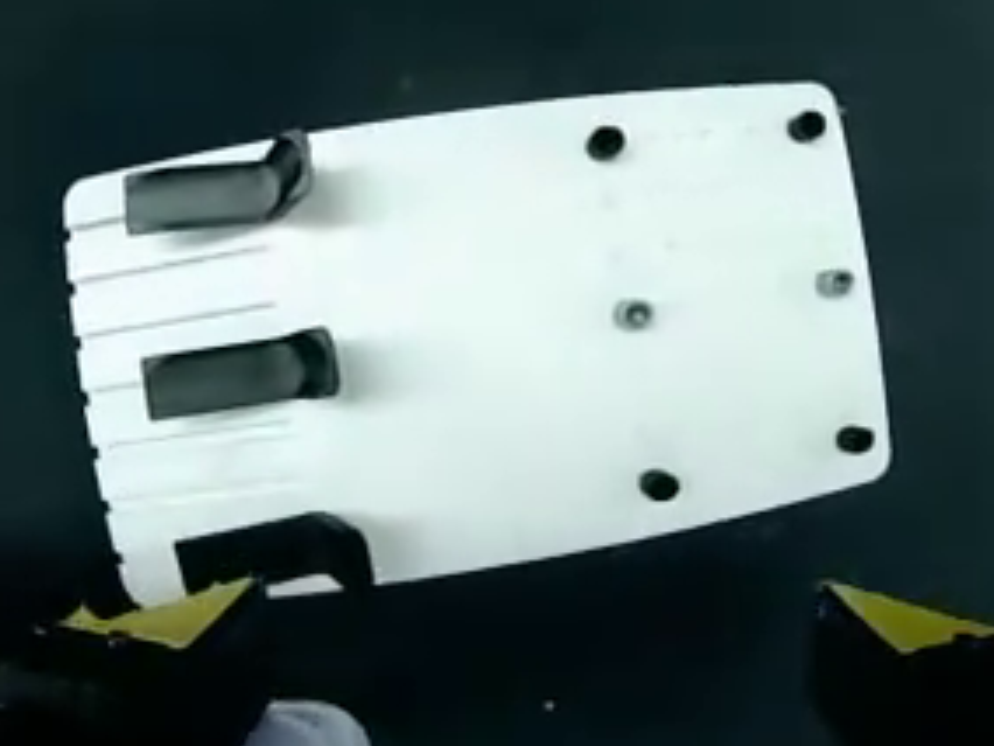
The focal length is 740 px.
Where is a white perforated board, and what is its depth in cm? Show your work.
Location: (463, 250)
Opposite edges: (445, 117), (508, 561)
Span in pixels = sqrt((508 - 445)^2 + (561 - 117)^2) = 448 px
Physical span: about 15.7 cm
Depth = focal length * physical span / span in pixels = 740 * 15.7 / 448 = 25.9 cm
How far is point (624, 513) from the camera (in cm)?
25.5
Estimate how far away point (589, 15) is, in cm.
26.5
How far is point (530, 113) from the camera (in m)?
0.253
